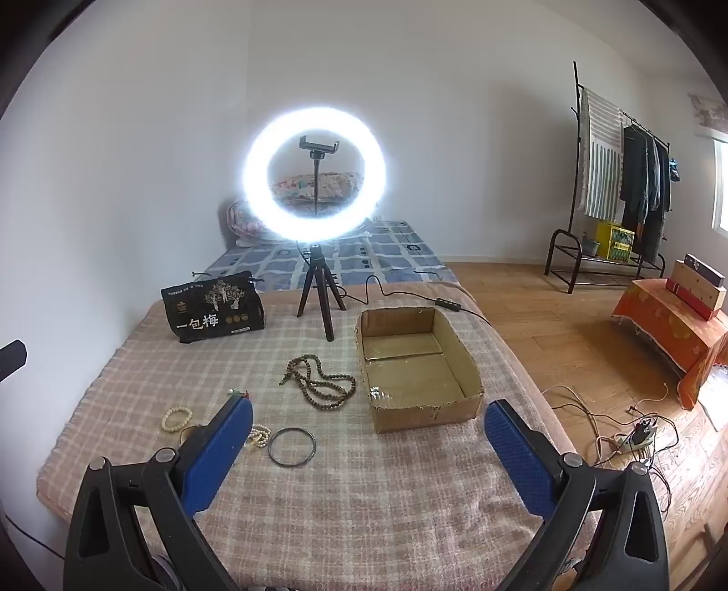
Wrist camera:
What distance separates pixel x=549, y=342 from pixel x=319, y=461?
A) 65.8 cm
B) 119.4 cm
B
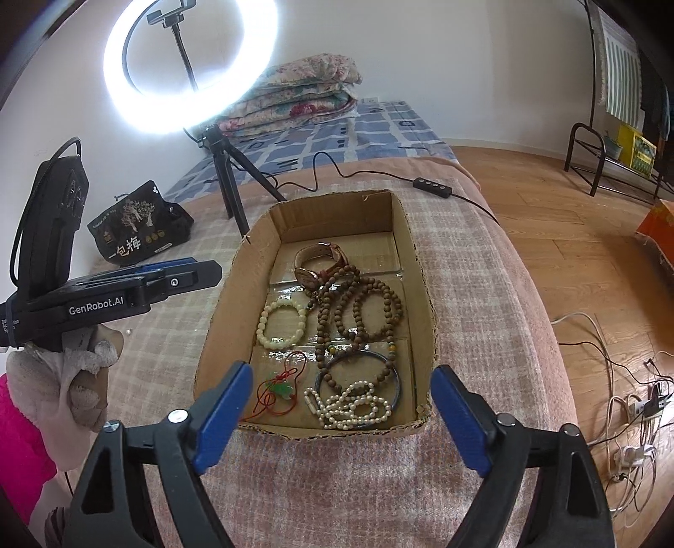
What distance separates pixel x=168, y=235 from pixel x=370, y=106?
A) 499.8 cm
B) 248.1 cm
C) 123.1 cm
C
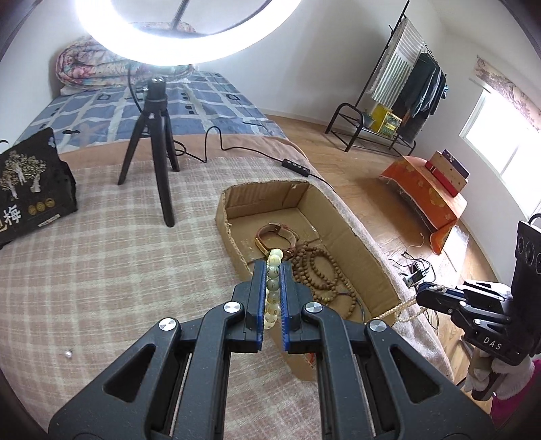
What distance separates pixel x=273, y=55 from pixel x=366, y=329?
A) 175.9 cm
B) 89.9 cm
A
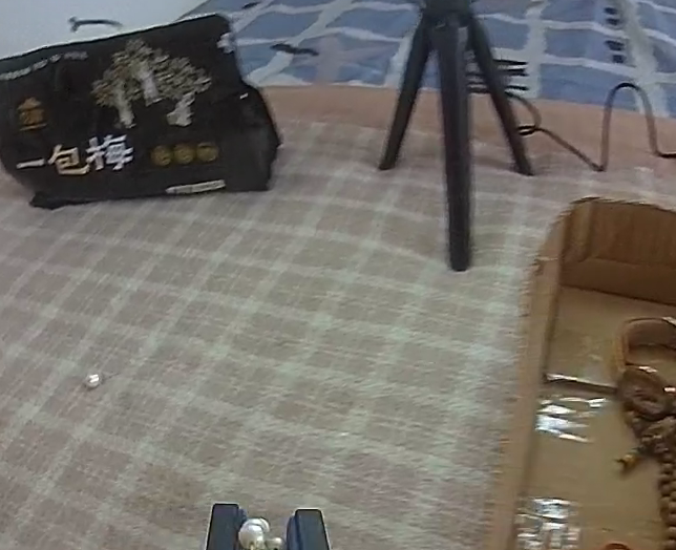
What distance separates pixel x=134, y=280 from pixel x=637, y=124?
A) 46.0 cm
B) 24.7 cm
A
